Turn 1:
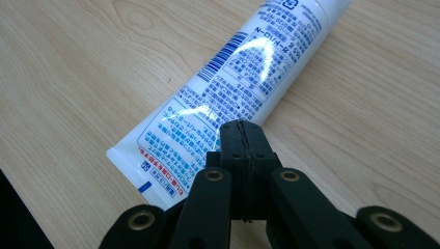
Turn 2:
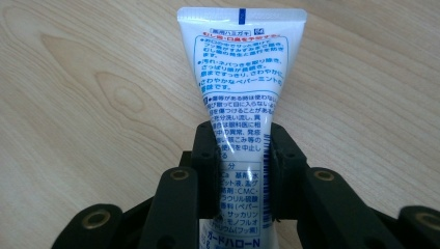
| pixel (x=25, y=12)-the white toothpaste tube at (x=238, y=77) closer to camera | The white toothpaste tube at (x=238, y=77). |
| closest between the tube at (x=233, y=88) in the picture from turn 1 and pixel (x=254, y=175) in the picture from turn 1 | Pixel (x=254, y=175) in the picture from turn 1. |
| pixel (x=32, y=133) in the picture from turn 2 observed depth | 15.8cm. |
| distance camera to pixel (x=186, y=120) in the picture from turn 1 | 10.9cm. |
